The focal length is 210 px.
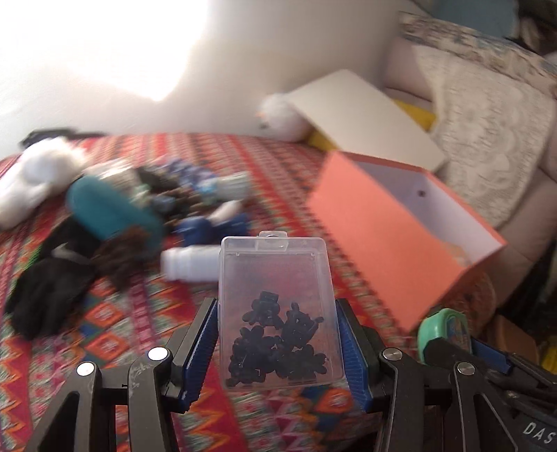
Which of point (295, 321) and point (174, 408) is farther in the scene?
point (295, 321)

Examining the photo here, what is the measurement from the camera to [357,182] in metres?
0.338

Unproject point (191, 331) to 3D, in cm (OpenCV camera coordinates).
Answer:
(-3.4, 4.0, 8.0)

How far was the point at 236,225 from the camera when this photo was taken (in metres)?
0.294

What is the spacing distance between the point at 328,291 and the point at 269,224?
267 mm

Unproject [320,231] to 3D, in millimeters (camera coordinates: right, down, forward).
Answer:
(79, -2, 390)

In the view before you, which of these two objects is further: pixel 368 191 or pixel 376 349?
pixel 368 191

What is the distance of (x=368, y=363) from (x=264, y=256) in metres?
0.072

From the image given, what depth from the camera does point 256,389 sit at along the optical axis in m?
0.084

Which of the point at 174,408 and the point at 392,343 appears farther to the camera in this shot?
the point at 392,343

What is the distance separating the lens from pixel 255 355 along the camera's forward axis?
0.090 m

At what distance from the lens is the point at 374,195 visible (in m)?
0.311

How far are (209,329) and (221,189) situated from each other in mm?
318

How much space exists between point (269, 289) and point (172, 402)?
0.068 metres

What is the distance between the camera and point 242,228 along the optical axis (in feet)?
0.969

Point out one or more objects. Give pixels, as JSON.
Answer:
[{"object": "bedspread", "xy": [115, 323]}, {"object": "cream lid", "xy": [366, 115]}, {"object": "clear plastic case", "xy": [275, 278]}, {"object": "tape measure", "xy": [444, 329]}, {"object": "orange box", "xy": [386, 240]}]

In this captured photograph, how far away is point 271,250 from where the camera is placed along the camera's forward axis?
11.5cm

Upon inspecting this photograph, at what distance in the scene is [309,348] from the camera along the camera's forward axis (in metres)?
0.093
